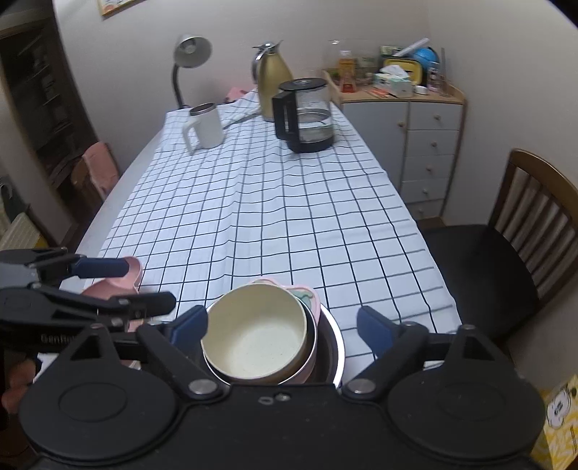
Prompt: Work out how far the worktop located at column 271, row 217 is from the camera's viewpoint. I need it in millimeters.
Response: 522

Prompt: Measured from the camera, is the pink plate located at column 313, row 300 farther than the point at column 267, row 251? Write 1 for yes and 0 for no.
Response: 0

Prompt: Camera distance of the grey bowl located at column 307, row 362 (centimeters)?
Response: 24.2

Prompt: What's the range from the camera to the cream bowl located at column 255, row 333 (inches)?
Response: 12.1

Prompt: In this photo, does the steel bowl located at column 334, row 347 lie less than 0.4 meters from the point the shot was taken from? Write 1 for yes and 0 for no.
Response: 1

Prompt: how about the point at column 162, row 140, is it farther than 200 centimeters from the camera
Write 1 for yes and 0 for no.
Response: 0

